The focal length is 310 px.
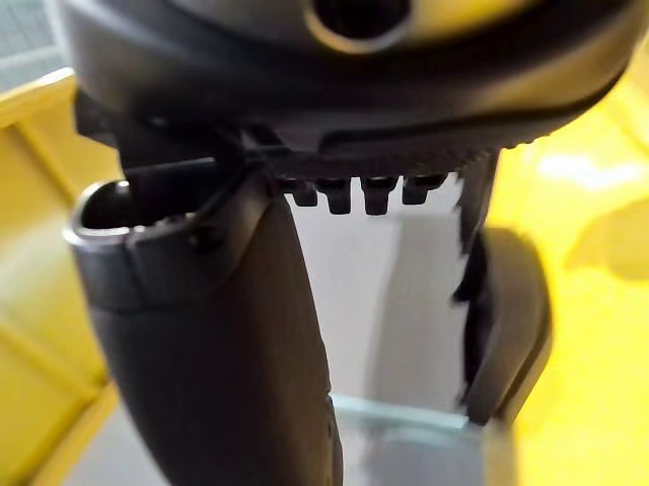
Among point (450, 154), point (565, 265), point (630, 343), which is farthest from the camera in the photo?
point (565, 265)

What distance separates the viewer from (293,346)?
6.4cm

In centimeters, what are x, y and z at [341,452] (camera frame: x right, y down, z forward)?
(0.3, 7.5, 11.4)

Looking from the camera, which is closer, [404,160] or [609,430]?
[404,160]

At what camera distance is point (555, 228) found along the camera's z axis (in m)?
0.21

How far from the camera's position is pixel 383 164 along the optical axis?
2.90 inches

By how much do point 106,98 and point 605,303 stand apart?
20.6 cm

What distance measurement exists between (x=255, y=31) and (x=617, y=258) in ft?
0.60

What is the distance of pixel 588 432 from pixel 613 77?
17.1 centimetres

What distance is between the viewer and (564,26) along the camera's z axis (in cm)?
4.8

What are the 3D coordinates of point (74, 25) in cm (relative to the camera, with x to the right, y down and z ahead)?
(-4.1, -3.6, 4.8)

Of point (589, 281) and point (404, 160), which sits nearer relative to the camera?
point (404, 160)

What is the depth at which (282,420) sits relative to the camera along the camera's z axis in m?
0.06

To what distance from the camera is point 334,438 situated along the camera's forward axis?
89mm

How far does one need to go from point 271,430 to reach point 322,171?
0.190ft

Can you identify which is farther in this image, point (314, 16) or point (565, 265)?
point (565, 265)

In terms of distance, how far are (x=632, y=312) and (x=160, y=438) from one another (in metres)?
0.18

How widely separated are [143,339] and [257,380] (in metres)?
0.02

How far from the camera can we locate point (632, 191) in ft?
0.47

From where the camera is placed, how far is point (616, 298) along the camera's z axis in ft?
0.47

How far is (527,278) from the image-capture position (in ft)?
0.71

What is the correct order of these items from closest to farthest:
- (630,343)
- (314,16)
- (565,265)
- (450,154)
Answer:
(314,16)
(450,154)
(630,343)
(565,265)

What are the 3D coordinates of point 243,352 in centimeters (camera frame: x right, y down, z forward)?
(-1.6, 1.9, 5.5)
